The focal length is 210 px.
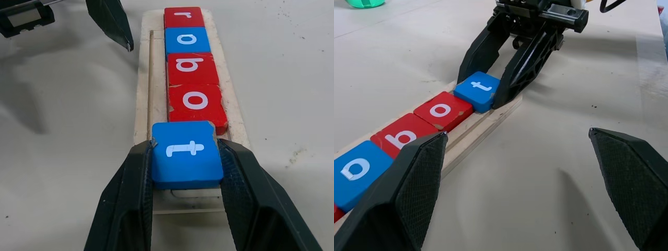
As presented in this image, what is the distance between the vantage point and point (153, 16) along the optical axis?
0.181m

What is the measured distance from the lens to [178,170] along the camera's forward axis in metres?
0.085

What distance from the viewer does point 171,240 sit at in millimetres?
91

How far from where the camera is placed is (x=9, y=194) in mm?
108

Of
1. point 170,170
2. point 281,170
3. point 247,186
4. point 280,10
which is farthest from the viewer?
point 280,10

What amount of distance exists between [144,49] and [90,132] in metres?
0.074

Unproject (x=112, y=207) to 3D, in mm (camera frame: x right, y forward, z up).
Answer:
(-15, 60, -24)

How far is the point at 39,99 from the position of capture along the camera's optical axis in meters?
0.144

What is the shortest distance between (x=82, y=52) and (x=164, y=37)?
69 millimetres

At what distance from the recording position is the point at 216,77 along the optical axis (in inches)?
4.97

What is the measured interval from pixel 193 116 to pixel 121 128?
0.047 meters

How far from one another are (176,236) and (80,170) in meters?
0.062

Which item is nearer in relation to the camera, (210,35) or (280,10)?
(210,35)

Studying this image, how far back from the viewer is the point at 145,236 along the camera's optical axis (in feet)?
0.210

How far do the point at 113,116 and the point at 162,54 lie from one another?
0.192 feet

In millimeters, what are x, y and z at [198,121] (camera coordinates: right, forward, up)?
(16, 100, 2)

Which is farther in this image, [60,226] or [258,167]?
[60,226]

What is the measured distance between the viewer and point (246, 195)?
0.063 m

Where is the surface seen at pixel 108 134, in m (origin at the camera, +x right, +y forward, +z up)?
(-0.035, 0.128, -0.006)

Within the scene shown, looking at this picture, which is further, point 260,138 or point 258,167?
point 260,138

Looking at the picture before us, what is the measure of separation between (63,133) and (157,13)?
13.2cm

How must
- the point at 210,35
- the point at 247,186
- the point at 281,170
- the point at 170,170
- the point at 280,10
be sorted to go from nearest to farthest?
the point at 247,186 < the point at 170,170 < the point at 281,170 < the point at 210,35 < the point at 280,10

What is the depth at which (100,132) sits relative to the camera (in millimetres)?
128
